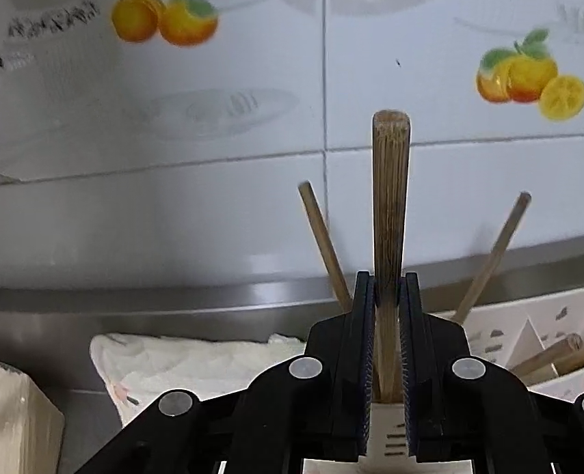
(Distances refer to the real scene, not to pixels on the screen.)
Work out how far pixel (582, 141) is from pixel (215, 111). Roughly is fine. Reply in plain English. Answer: Close to 11 inches.
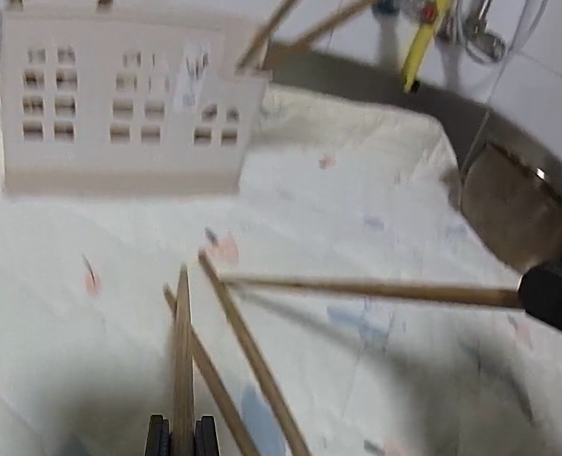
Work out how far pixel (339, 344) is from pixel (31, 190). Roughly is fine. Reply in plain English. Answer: Close to 10 inches.
